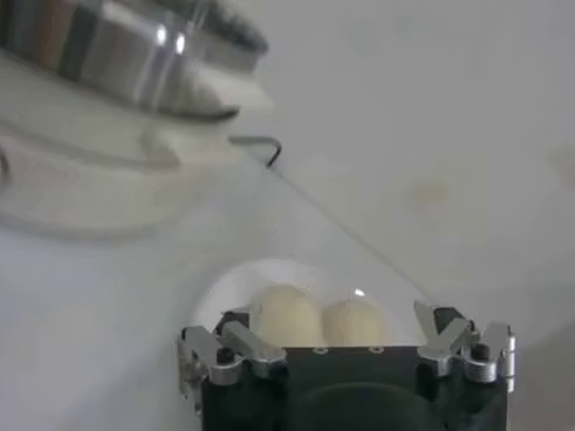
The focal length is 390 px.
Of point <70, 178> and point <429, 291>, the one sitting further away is point <429, 291>.
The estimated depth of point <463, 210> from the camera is 61.3 cm.
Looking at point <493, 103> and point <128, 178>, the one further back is point <493, 103>.
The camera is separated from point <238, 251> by 49.0 cm.
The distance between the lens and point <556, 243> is 56.1 cm.
